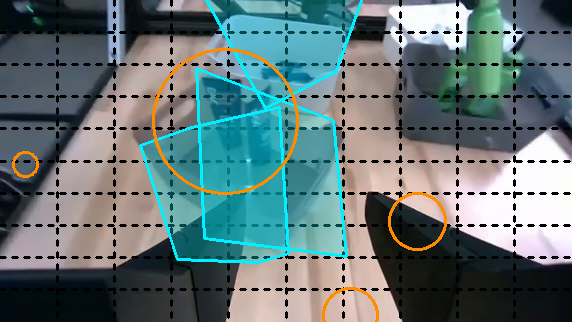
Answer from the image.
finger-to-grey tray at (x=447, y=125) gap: 35.2 centimetres
